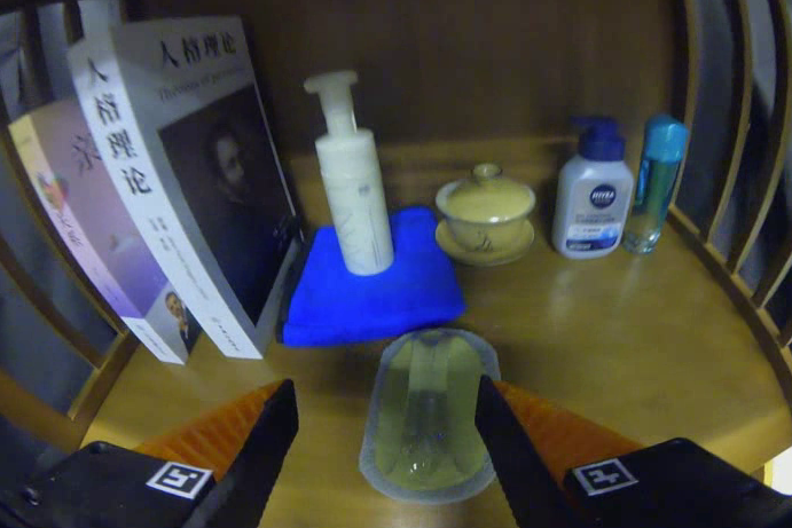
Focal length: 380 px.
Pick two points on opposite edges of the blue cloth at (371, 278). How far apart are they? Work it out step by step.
True size ≈ 12.8 cm
Edge pixels: (292, 297), (451, 261)
Size in the image = √((451 - 292)² + (297 - 261)²) = 163 px
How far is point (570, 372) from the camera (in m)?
0.211
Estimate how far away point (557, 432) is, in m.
0.094
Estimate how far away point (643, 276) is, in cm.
26.9
